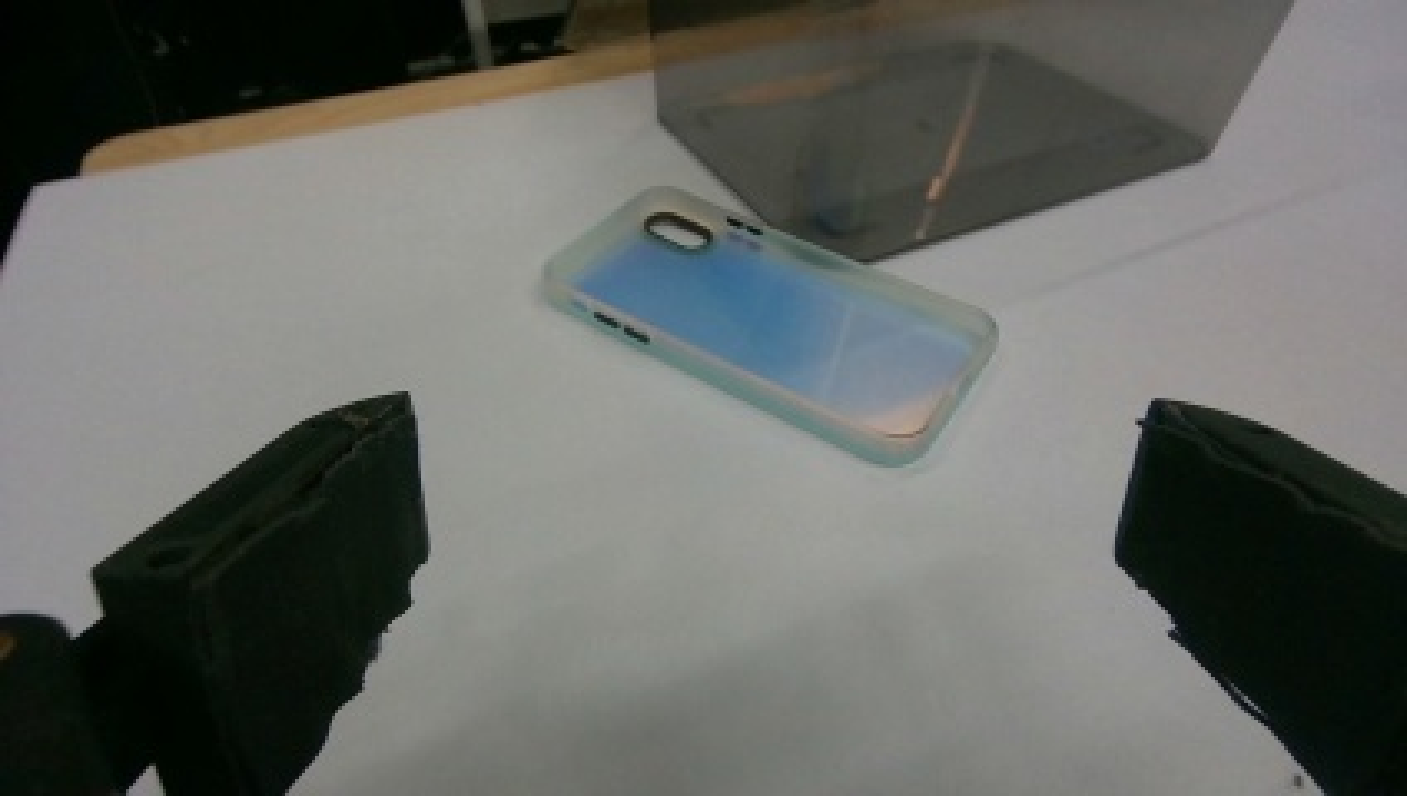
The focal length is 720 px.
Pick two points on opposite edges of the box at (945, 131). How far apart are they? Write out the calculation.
True size ≈ 24.5 cm
Edge pixels: (671, 131), (1219, 131)
Apparent size = 1219 − 671 = 548 px
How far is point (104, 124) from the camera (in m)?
1.088
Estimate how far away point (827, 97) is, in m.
0.227
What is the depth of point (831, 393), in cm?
22.5
